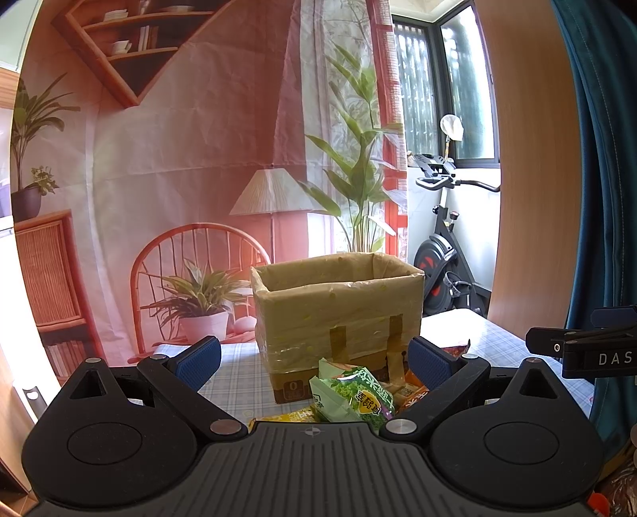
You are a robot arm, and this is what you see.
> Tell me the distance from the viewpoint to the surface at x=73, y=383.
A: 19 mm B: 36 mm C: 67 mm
C: 67 mm
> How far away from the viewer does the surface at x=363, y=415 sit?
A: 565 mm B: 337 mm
B: 337 mm
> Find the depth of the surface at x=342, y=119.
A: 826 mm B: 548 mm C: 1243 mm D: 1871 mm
A: 826 mm
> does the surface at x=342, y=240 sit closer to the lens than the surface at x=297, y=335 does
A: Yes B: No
B: No
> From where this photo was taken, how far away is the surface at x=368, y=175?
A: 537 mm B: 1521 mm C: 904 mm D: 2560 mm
C: 904 mm
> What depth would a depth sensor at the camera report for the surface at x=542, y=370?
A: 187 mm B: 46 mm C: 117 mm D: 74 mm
D: 74 mm
